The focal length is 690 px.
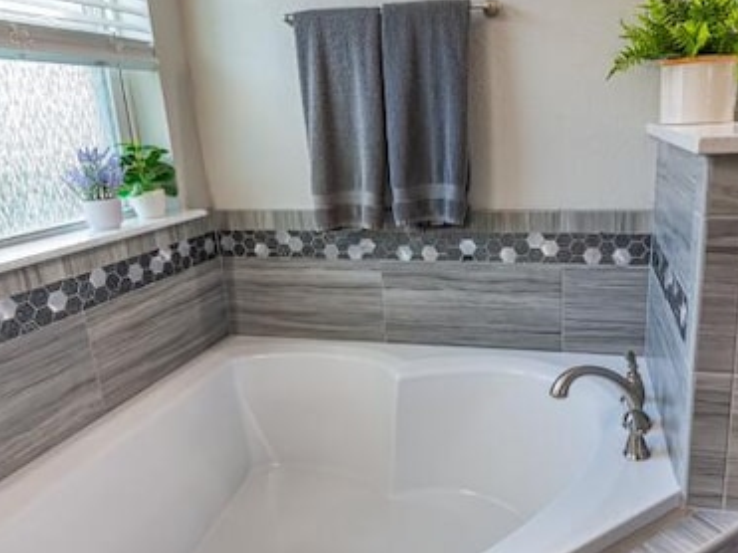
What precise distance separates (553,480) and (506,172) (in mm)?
859

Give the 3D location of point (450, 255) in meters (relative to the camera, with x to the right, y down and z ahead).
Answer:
(0.25, -0.06, 2.05)

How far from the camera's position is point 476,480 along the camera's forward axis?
1.90m

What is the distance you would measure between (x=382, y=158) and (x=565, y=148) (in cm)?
50

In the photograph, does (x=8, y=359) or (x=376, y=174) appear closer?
(x=8, y=359)

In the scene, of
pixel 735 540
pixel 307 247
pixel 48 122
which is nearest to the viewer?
pixel 735 540

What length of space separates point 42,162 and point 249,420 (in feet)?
2.95

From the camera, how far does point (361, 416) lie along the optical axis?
2061 millimetres

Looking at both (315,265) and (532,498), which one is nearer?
(532,498)

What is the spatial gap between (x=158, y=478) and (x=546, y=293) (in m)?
1.16

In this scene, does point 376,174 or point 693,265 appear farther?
point 376,174

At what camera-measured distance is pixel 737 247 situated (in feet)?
3.85

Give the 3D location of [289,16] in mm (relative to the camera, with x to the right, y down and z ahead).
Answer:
(-208, -701, 1977)

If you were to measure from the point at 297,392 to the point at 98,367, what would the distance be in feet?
1.95

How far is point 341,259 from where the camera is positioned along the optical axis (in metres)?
2.17

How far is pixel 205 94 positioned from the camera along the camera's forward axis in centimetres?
220

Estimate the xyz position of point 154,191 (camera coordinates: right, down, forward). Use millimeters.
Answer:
(-595, -232, 2047)

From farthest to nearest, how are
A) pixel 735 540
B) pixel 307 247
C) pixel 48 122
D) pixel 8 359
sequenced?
1. pixel 307 247
2. pixel 48 122
3. pixel 8 359
4. pixel 735 540

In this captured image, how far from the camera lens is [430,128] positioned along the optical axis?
1907 millimetres

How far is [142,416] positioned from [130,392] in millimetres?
126

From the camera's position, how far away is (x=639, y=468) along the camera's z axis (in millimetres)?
1351

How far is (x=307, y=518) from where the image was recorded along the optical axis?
190 centimetres

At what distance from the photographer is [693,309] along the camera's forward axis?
4.09 feet
